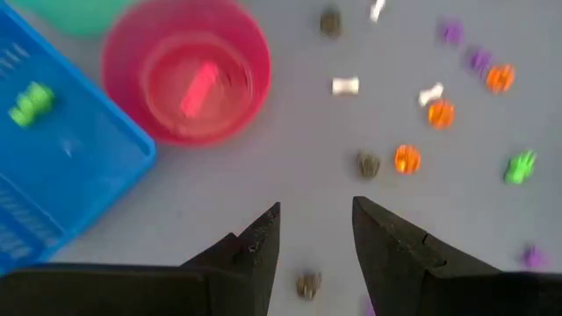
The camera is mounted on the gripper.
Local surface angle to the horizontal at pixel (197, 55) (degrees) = 3
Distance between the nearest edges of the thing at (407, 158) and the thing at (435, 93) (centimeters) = 4.1
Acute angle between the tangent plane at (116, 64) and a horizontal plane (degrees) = 77
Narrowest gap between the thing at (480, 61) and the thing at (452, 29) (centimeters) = 1.8
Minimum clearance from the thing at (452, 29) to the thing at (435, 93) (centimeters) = 4.4
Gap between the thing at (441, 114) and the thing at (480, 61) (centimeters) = 4.6
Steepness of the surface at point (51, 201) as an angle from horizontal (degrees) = 1
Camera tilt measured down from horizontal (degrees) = 79
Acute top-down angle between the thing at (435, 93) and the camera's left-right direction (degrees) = 29
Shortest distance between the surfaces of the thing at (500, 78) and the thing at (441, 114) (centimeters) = 4.8
